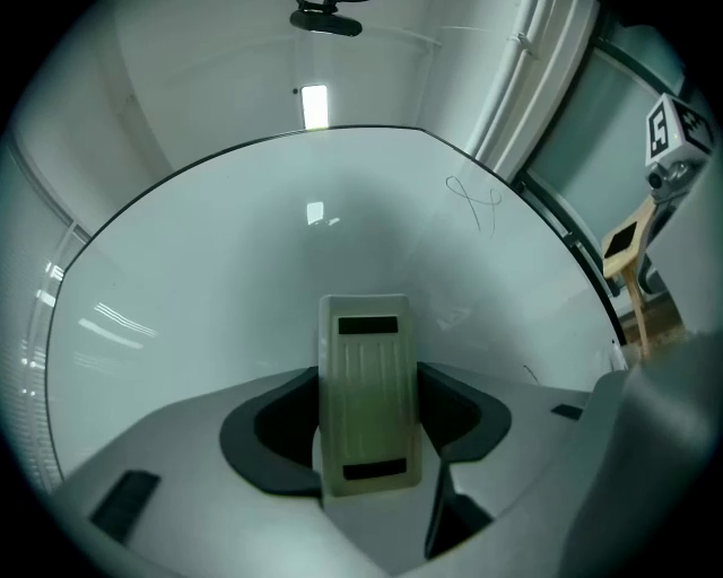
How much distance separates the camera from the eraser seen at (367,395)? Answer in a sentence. The estimated depth of the eraser seen at (367,395) from the camera is 7.3 centimeters.
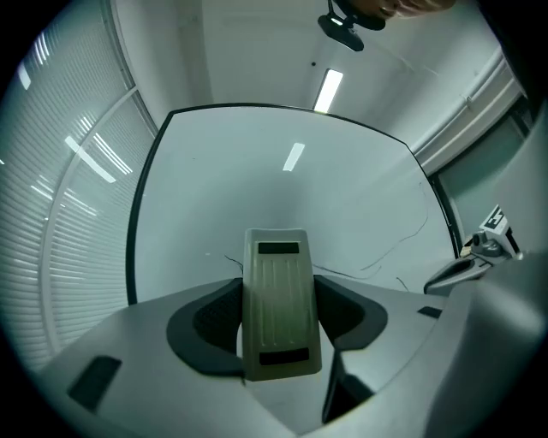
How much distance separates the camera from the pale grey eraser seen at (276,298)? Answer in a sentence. The estimated depth of the pale grey eraser seen at (276,298) from the camera is 7.4 centimeters.
